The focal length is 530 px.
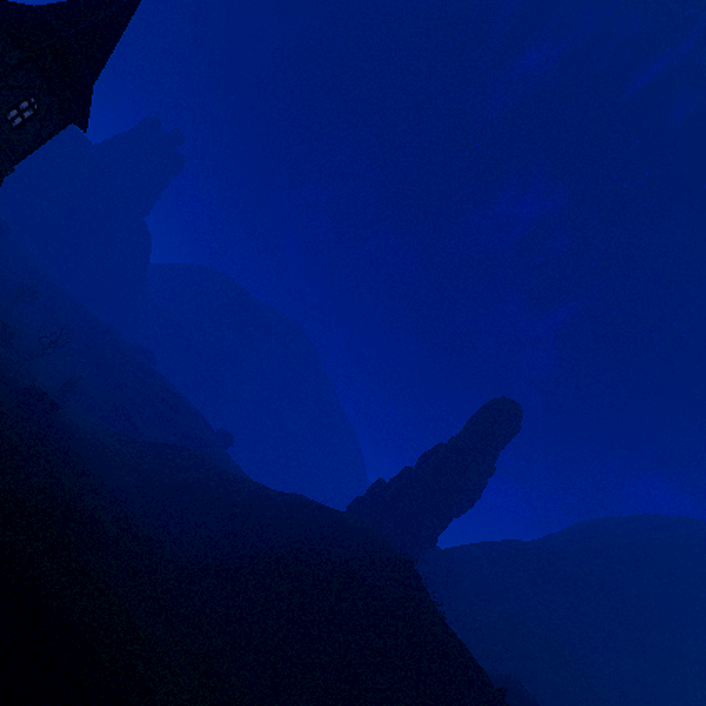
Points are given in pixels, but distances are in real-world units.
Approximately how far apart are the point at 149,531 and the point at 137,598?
17876 mm

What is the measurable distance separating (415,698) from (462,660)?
17.3 ft

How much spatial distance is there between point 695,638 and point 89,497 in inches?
3569

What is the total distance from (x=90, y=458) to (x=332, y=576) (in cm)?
2536

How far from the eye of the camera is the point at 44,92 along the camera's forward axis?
20.4 metres

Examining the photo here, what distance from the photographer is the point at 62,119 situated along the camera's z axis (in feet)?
71.4

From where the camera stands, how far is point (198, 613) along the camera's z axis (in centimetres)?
3044

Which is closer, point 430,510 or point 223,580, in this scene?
point 223,580

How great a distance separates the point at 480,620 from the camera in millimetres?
71516

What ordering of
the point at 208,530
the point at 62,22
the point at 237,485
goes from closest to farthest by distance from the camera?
the point at 62,22 < the point at 208,530 < the point at 237,485

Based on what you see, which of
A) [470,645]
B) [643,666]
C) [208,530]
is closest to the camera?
[208,530]

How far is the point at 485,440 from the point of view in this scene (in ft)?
243

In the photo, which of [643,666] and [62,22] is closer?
[62,22]

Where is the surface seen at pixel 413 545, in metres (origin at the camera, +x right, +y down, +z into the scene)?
(7.24, 24.14, 66.33)

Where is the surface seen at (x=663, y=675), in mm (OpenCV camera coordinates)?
(42149, 44640, 76492)

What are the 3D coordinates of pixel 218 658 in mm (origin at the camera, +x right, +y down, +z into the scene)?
(-7097, 16150, 26495)

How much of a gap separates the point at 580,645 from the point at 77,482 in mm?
77806

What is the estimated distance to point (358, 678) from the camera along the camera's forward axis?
1112 inches

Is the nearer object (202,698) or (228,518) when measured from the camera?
(202,698)

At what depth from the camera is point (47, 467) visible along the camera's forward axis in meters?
32.1

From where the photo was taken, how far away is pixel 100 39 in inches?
866

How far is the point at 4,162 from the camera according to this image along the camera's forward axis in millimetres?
20546

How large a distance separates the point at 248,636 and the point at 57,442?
23779 mm
